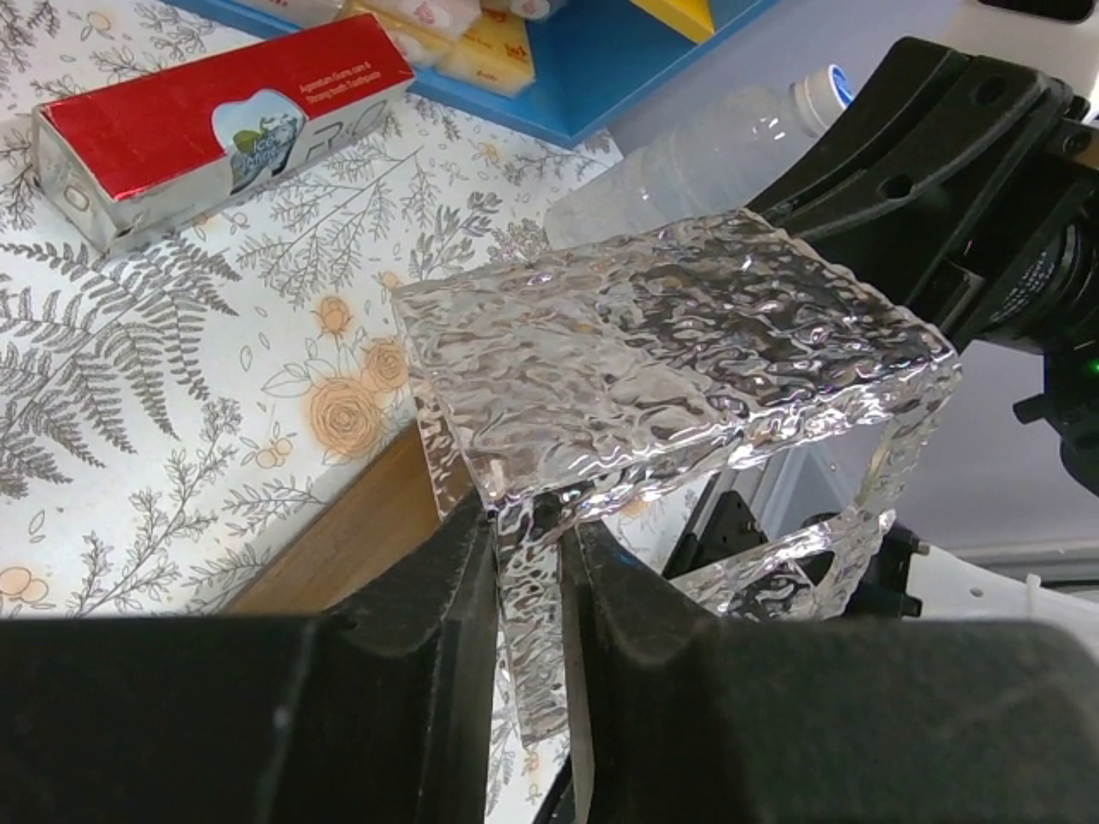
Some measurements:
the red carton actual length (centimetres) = 18.6
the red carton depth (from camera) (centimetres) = 26.4
